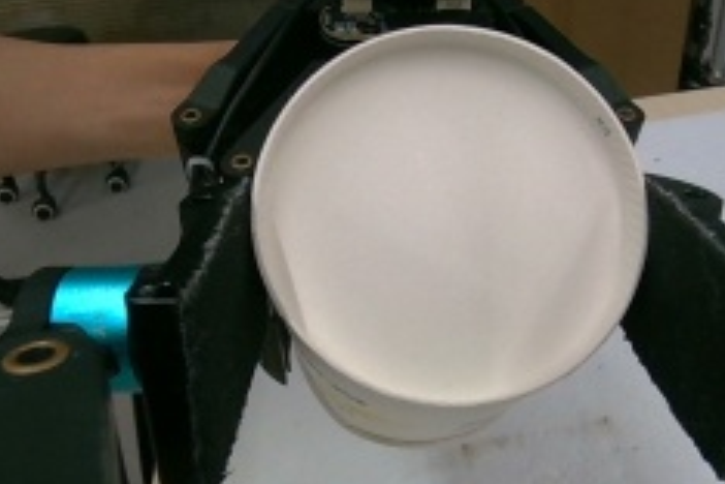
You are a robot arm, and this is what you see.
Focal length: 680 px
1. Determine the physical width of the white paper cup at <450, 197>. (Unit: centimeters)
5.4 cm
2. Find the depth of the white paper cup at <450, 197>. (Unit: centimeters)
9.4 cm
